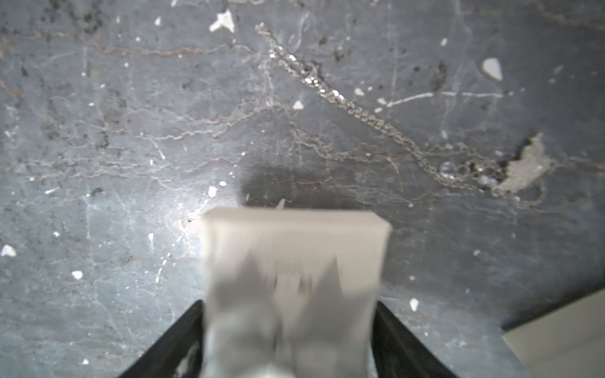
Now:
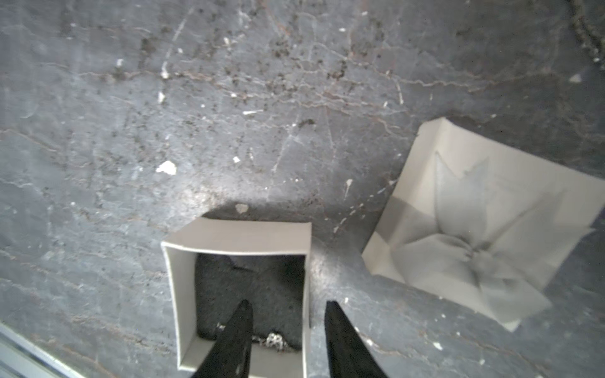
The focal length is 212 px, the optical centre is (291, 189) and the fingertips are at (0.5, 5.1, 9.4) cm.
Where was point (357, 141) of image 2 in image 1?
[142, 199]
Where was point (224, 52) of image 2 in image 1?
[10, 144]
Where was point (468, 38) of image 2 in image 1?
[193, 89]
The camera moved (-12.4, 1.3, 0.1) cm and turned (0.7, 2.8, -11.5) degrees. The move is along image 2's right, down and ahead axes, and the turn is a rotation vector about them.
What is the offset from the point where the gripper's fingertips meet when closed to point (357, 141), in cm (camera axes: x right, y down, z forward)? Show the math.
In image 1: (142, 199)
Lens distortion: small
Corrected for the turn = (142, 199) rotated by (-0.7, -2.8, 11.5) degrees = (127, 170)
Shift in x = 127 - 357 = -230 px
Pixels from centre = 127 - 291 = -164 px
Depth = (focal length · move right - pixels from centre · move ahead) / shift = (212 · (-12.4) - (-164) · 0.1) / (-230) = (-2628.8 - (-16.4)) / (-230) = -2612.4 / (-230) = 11.4 cm
Right of the camera ≈ 3.5 cm
Down from the camera ≈ -2.4 cm
Offset = (right, down, depth) - fingertips = (3.5, -2.4, 11.4) - (0.5, 5.1, 9.4) = (3.0, -7.5, 2.0) cm
Would the fingertips close on that exact spot? no
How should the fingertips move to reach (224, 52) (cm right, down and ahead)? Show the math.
In image 1: (10, 144)
Lens distortion: small
Corrected for the turn = (10, 144) rotated by (-0.7, -2.8, 11.5) degrees = (-3, 84)
Shift in x = -3 - 224 = -227 px
Pixels from centre = -3 - 291 = -294 px
Depth = (focal length · move right - pixels from centre · move ahead) / shift = (212 · (-12.4) - (-294) · 0.1) / (-227) = (-2628.8 - (-29.4)) / (-227) = -2599.4 / (-227) = 11.5 cm
Right of the camera ≈ -3.6 cm
Down from the camera ≈ -6.9 cm
Offset = (right, down, depth) - fingertips = (-3.6, -6.9, 11.5) - (0.5, 5.1, 9.4) = (-4.1, -12.0, 2.1) cm
Would the fingertips close on that exact spot? no
